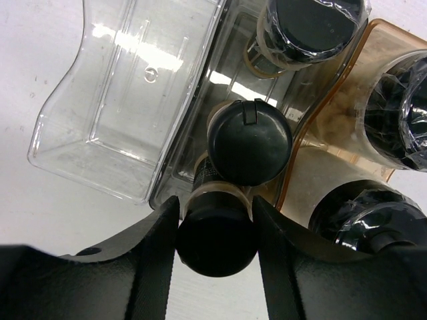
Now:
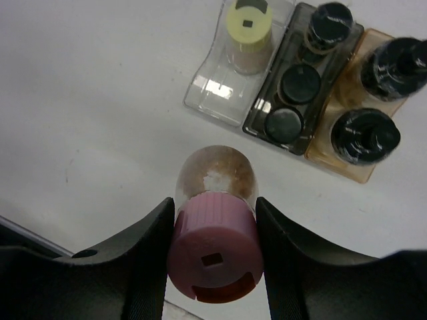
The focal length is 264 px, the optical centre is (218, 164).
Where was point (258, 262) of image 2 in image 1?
on the gripper
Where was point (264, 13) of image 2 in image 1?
out of view
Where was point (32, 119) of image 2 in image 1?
out of view
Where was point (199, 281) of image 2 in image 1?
moved
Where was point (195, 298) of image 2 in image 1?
moved
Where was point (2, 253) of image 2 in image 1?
on the gripper
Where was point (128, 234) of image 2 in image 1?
on the gripper
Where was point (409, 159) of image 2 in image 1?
hidden
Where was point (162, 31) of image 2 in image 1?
out of view
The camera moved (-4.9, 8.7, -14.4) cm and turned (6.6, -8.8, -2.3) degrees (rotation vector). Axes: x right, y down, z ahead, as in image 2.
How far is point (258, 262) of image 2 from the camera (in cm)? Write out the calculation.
In image 1: it moves with the camera, so can't triangulate
Depth by eye ≈ 11.7 cm
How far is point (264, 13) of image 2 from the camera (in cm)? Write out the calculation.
In image 1: out of view, so can't triangulate
Depth by eye ≈ 25.5 cm
